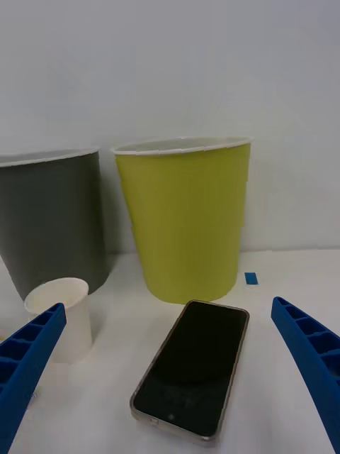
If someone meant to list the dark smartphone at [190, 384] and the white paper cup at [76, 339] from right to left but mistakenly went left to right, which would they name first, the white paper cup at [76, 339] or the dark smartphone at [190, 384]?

the white paper cup

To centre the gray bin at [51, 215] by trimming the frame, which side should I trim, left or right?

right

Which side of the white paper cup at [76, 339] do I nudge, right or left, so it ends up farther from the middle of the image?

right

